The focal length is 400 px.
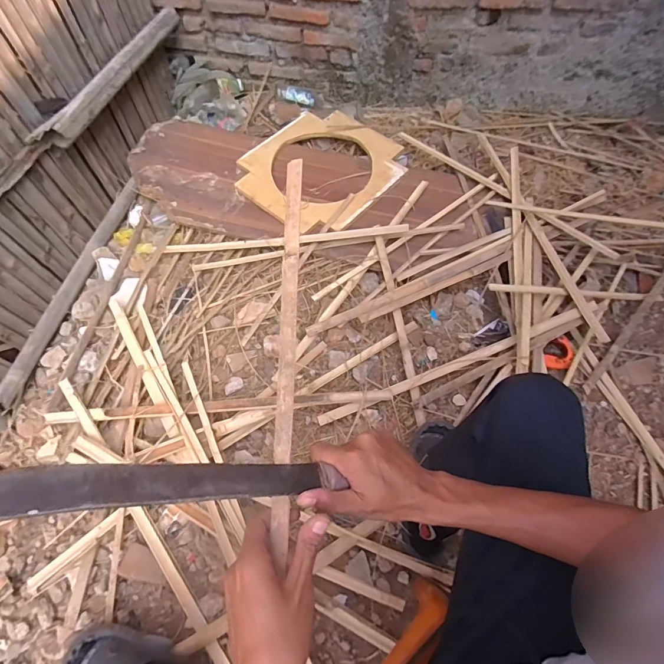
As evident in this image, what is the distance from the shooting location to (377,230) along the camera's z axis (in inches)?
43.07

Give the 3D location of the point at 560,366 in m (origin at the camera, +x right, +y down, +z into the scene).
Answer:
(0.578, 0.087, 1.007)

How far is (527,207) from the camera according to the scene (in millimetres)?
1123

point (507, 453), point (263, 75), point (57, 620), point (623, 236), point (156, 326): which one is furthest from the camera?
point (263, 75)

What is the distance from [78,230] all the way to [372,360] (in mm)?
914

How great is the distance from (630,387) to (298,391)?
2.745 feet

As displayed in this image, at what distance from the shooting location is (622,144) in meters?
1.382

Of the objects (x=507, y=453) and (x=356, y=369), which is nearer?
(x=507, y=453)

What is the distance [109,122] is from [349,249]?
82.9 centimetres

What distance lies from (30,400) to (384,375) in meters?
0.874

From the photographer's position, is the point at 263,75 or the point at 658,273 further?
the point at 263,75

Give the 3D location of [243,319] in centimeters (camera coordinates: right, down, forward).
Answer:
(-23.4, -3.4, 105.4)

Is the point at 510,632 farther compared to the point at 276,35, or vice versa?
the point at 276,35

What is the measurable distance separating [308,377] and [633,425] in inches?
31.18

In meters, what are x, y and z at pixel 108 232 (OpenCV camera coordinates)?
(-0.681, -0.303, 1.214)

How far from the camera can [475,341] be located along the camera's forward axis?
3.544ft

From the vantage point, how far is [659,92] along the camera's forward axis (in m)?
1.342

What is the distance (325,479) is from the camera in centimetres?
40.4

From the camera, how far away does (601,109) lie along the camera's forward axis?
1.432 meters

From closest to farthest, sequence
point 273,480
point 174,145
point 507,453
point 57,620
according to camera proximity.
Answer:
1. point 273,480
2. point 507,453
3. point 57,620
4. point 174,145

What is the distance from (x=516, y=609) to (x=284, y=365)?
18.80 inches

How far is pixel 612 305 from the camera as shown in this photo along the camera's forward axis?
1113 mm

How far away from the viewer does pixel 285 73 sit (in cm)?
148.1
